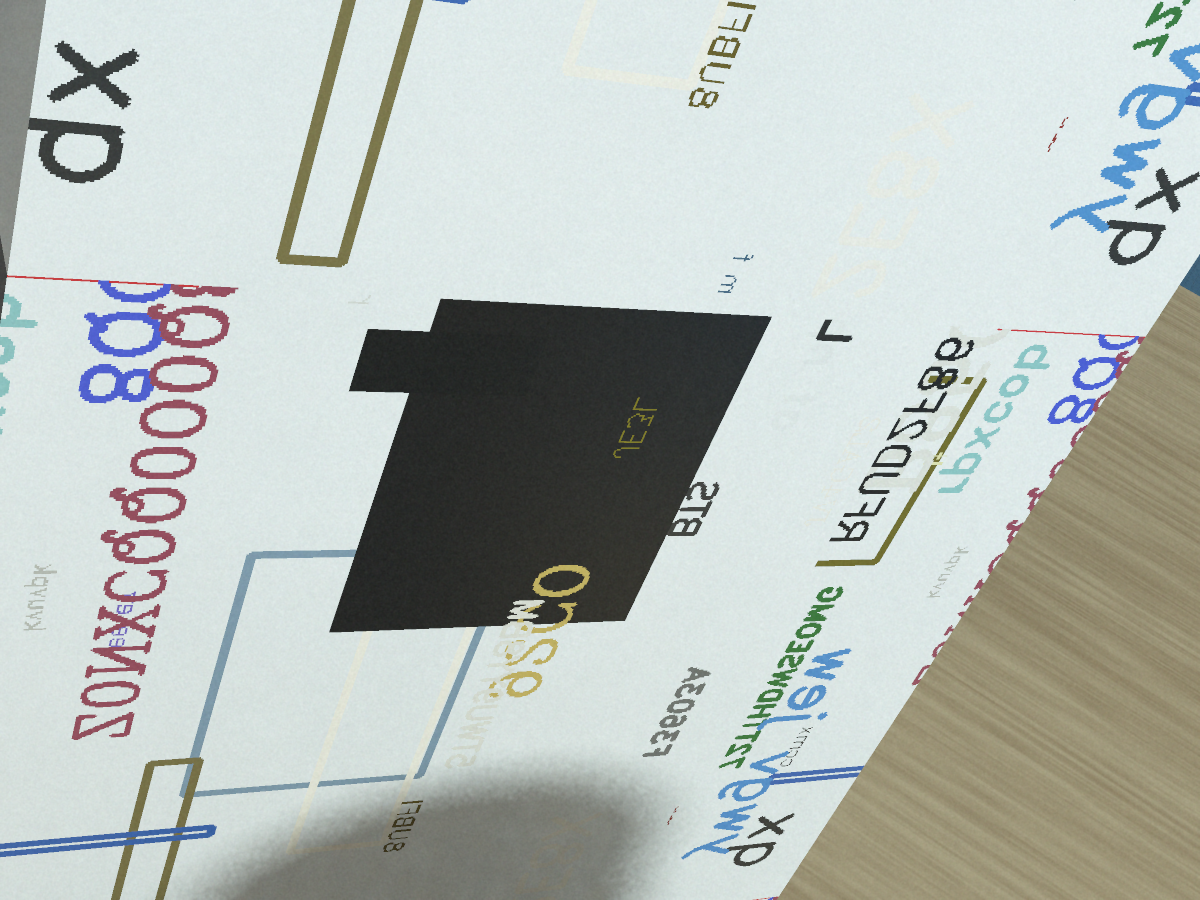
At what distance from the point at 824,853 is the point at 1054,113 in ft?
0.688

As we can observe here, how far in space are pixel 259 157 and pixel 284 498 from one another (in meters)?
0.048

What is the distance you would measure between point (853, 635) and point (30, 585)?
12.4 cm

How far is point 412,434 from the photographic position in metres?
0.203

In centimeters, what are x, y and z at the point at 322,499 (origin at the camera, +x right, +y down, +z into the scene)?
(-3.3, 0.6, 20.5)

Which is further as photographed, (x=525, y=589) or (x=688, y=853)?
(x=688, y=853)

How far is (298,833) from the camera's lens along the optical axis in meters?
0.251

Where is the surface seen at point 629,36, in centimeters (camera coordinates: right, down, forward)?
(0.3, -4.2, 17.4)

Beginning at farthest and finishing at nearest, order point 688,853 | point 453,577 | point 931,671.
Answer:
point 931,671 > point 688,853 > point 453,577

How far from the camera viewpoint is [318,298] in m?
0.184

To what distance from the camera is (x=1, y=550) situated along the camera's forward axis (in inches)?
7.62

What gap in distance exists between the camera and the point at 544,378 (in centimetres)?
20.4

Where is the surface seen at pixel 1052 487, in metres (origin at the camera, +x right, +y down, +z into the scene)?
(0.133, 0.011, 0.507)

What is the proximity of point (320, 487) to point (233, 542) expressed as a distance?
12 mm

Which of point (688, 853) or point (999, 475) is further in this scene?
point (688, 853)

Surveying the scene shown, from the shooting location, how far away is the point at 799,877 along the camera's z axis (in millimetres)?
363

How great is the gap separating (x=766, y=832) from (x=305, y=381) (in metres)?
0.144

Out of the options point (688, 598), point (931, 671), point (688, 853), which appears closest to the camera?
point (688, 598)

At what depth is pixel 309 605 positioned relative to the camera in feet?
0.713

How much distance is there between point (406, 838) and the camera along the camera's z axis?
0.858 feet

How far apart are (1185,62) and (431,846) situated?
0.155 metres

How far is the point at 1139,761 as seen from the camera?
427 millimetres
